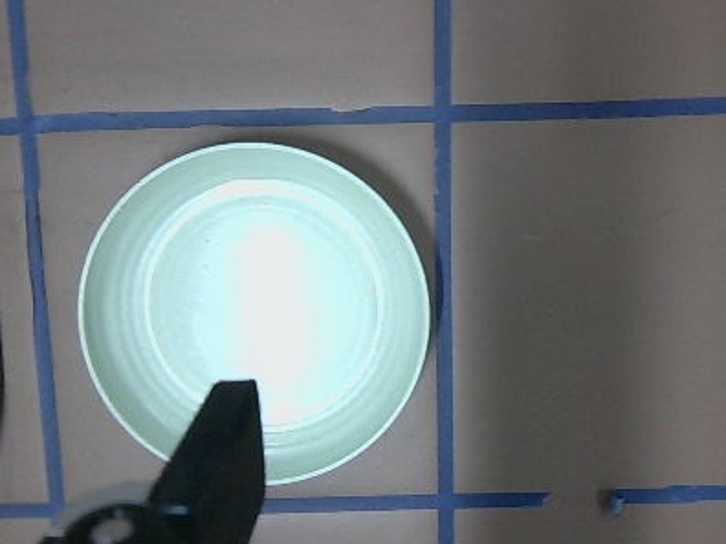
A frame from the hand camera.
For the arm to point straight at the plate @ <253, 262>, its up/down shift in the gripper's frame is 2.7 inches down.
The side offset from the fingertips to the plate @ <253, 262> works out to 5.4 inches left.
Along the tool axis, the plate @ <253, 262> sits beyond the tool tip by 13.0 inches.
